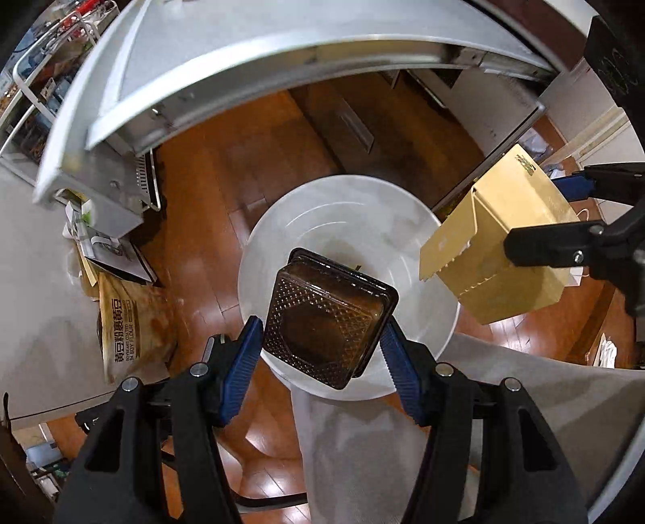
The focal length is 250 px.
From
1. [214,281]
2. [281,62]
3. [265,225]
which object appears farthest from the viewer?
[214,281]

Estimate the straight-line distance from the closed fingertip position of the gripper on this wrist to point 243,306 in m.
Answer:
0.164

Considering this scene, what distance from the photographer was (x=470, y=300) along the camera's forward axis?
148 millimetres

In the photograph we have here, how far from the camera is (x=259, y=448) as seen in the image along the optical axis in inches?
26.85

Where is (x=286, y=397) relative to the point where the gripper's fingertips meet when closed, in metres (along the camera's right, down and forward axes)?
(-0.112, 0.408, 0.595)

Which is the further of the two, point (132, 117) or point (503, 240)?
point (503, 240)

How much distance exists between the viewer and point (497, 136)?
0.226m

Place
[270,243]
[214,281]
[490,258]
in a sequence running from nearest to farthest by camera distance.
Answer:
[490,258] < [270,243] < [214,281]

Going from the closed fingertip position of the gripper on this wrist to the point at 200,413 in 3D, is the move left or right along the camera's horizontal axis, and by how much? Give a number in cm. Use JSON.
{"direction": "left", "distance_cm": 3.3}

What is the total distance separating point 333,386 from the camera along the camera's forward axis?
104 millimetres

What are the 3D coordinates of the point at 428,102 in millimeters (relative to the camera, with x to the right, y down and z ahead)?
(173, -256, 307)

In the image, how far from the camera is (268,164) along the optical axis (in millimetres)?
864

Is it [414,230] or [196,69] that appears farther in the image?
[414,230]

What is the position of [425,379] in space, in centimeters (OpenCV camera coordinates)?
(3.5, 3.9, 7.1)

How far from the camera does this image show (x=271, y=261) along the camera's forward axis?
0.341 metres

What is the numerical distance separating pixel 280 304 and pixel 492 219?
0.106m

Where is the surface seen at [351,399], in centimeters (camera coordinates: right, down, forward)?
(3.6, 15.6, 25.2)

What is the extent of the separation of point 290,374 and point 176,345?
0.672 m

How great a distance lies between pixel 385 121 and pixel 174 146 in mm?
907

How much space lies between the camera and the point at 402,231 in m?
0.361

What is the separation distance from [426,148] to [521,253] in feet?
1.218

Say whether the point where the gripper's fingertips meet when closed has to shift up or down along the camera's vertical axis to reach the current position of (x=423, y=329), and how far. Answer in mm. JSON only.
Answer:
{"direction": "down", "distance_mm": 61}

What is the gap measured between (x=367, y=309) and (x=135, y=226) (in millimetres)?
112

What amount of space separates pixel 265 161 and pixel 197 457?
3.107 feet

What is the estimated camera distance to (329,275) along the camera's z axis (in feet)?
0.344

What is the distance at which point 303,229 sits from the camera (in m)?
0.377

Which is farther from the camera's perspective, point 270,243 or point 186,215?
point 186,215
